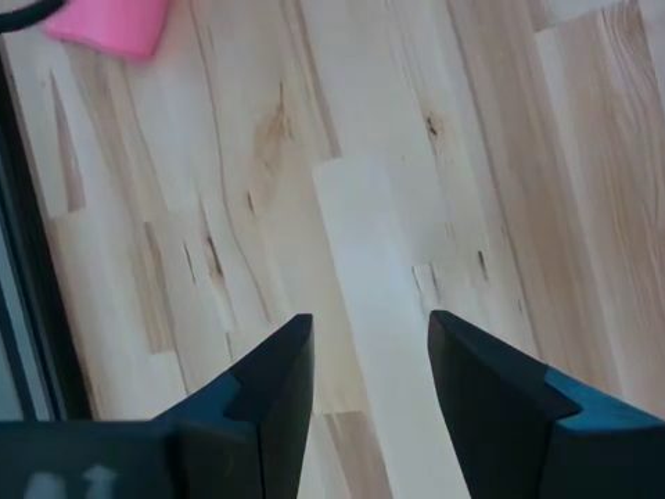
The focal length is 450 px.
How far left/right must the TCP travel to sit in line with the pink towel seen at (115, 25)?
a: 15 centimeters right
b: 15 centimeters left
b: 15 centimeters left
Looking at the wrist feed, should the fingers be moved up or down to point at the pink towel seen at (115, 25)?
a: down
b: up
b: up
In the direction the gripper is pointing, how far off is the pink towel seen at (115, 25)?
a: 45 centimeters
b: 22 centimeters
c: 11 centimeters
b: 22 centimeters
